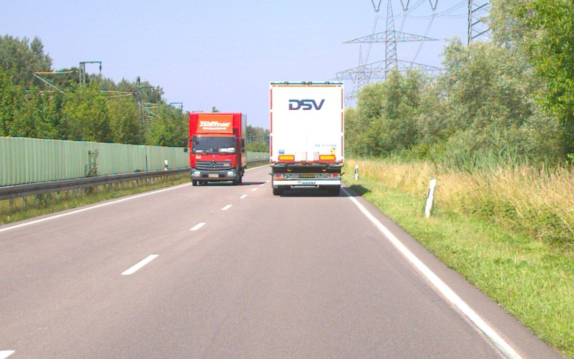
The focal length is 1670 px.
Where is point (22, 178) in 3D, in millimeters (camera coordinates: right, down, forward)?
(-6642, -18, 42160)

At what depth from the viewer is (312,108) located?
186 ft

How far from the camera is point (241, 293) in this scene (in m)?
18.3

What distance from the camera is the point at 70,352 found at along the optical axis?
1278cm

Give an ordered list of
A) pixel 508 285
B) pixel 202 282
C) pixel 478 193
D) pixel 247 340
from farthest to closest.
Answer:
pixel 478 193 > pixel 202 282 > pixel 508 285 > pixel 247 340

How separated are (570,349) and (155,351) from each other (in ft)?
10.6

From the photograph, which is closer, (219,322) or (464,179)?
(219,322)

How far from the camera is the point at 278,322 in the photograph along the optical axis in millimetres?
15464

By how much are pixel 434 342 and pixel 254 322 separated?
2.20m

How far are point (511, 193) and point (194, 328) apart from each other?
21038 mm

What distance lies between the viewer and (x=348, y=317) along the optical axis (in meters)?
15.5

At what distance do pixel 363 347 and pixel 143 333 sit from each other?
6.82 ft

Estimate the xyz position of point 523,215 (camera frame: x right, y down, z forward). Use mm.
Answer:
(4718, 704, 33172)

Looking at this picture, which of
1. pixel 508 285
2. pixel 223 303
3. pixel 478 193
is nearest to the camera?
pixel 223 303

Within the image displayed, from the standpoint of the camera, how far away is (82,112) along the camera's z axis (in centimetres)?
6923

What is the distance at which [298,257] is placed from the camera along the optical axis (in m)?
24.2

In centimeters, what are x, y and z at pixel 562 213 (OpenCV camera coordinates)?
(441, 55, 2664)

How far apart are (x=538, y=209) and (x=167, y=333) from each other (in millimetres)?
17794

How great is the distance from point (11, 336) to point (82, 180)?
3639 centimetres

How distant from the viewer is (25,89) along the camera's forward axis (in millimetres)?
63097

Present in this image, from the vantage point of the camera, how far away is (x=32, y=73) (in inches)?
2539

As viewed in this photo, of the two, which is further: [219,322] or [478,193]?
[478,193]
